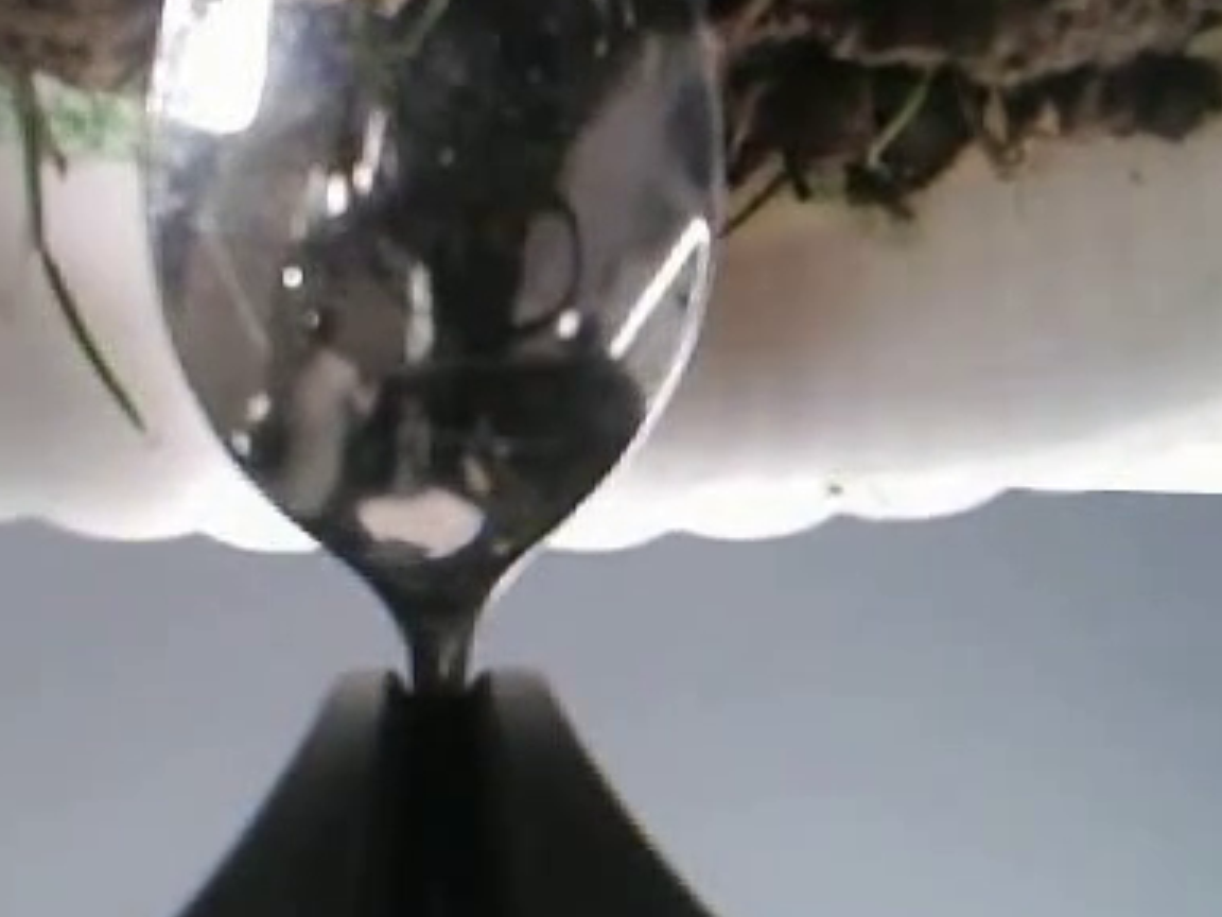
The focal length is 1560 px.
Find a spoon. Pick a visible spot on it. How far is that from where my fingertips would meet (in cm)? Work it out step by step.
Where the fingertips would meet: pixel (440, 789), depth ≈ 12.0 cm
Spoon: pixel (434, 211), depth ≈ 10.3 cm
Forward = object depth - fingertip depth = 10.3 - 12.0 = -1.7 cm
Right of the fingertips ≈ -0.1 cm
Down from the fingertips ≈ -4.2 cm
Total distance = √(forward² + right² + down²) = √((-1.7)² + (-0.1)² + (-4.2)²) = 4.5 cm
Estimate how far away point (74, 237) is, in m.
0.137
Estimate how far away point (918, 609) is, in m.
0.775
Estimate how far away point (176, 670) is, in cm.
70.4
